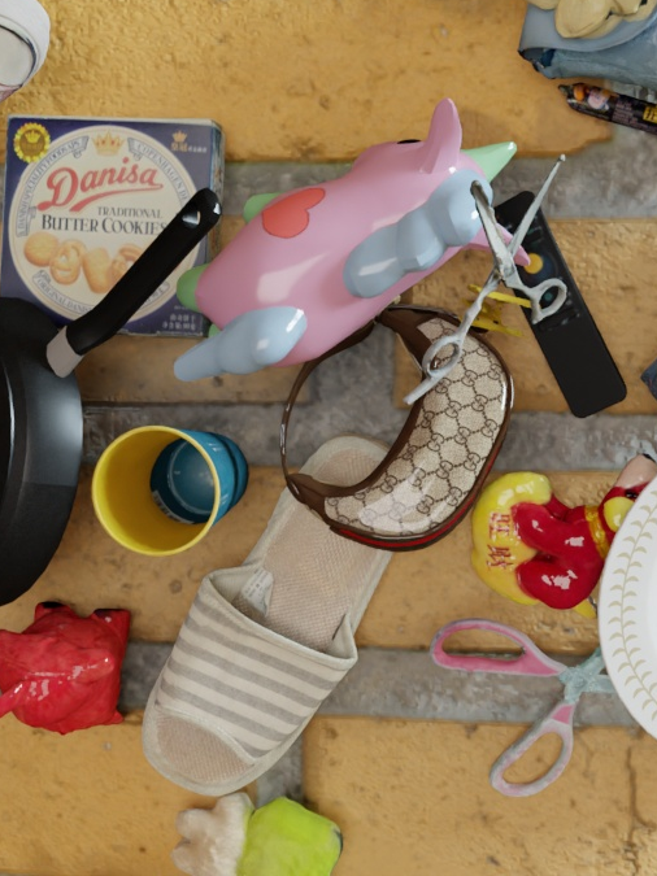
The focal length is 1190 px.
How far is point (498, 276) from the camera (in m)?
0.704
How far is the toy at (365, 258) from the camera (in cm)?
72.7
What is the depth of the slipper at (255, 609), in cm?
79.9
